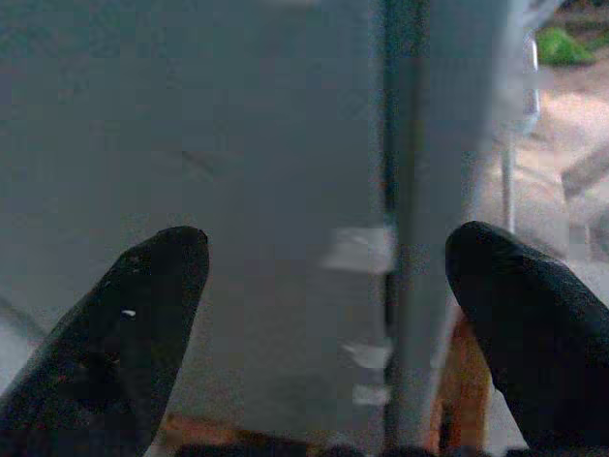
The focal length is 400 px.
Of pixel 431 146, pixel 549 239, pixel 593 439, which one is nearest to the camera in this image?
pixel 593 439

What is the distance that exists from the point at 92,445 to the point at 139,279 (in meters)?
0.027

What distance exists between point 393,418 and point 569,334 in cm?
37.9

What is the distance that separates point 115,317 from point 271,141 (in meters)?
0.102

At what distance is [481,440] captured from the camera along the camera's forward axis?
68.6cm

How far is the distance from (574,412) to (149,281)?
0.074 meters

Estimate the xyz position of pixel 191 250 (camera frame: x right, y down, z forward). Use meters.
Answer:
(-0.027, 0.005, 0.093)

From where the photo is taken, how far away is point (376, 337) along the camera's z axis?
0.275 meters

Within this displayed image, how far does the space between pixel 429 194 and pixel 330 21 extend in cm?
8.4

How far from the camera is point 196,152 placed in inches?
6.57

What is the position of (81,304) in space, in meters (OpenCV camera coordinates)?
(-0.038, 0.013, 0.068)

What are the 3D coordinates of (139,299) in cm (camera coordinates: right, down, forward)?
(-2.8, 1.2, 6.8)

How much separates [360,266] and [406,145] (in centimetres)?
8.3

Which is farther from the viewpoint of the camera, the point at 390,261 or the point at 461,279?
the point at 390,261

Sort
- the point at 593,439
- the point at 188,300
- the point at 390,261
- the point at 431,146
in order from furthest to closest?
1. the point at 390,261
2. the point at 431,146
3. the point at 188,300
4. the point at 593,439

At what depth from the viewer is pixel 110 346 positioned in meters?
0.060

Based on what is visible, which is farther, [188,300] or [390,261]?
[390,261]

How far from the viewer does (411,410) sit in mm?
375

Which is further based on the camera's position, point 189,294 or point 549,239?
point 549,239

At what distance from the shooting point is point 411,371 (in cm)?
31.1

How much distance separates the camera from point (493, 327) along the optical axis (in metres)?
0.083

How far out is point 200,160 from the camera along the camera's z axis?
6.68 inches

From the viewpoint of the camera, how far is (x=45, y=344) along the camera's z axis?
0.200 ft
